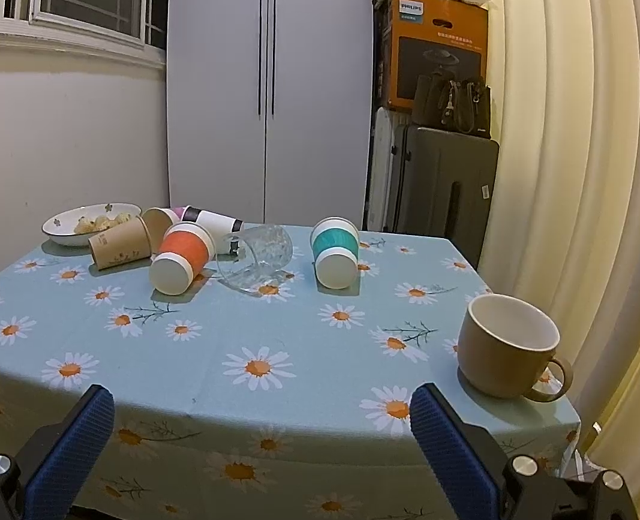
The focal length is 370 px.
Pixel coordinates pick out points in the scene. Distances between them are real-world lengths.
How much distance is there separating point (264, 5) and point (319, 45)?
340 mm

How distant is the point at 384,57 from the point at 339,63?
24.1 cm

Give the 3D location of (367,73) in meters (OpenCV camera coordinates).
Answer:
(0.257, -0.897, 1.609)

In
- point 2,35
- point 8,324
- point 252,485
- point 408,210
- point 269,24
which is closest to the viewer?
point 252,485

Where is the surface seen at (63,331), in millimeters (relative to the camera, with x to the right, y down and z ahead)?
(-287, 79, 336)

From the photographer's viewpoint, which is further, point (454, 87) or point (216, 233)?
point (454, 87)

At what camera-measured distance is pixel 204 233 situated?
49.1 cm

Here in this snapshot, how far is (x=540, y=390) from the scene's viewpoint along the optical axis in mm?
304

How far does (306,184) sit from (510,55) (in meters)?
1.153

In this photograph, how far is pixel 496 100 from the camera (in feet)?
4.118

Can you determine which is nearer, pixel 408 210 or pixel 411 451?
pixel 411 451

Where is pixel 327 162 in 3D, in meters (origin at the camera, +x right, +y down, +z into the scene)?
(0.047, -0.483, 1.782)

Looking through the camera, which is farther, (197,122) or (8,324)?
(197,122)

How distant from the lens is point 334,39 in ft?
5.064

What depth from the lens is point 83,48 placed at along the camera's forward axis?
894 mm

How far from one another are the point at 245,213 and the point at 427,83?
1115 millimetres

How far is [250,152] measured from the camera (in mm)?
1756

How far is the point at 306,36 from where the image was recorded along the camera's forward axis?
153.6cm

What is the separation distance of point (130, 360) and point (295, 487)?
0.660ft

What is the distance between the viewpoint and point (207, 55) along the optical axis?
155.3 centimetres

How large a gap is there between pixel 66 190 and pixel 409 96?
52.89 inches

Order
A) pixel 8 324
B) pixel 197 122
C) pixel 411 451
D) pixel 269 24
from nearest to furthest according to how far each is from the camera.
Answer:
1. pixel 411 451
2. pixel 8 324
3. pixel 269 24
4. pixel 197 122

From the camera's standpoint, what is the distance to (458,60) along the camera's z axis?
4.297ft
